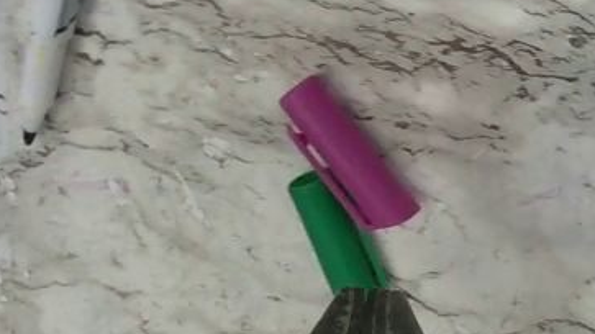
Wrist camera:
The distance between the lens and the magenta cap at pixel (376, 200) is 7 inches.
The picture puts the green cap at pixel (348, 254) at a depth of 7 inches.
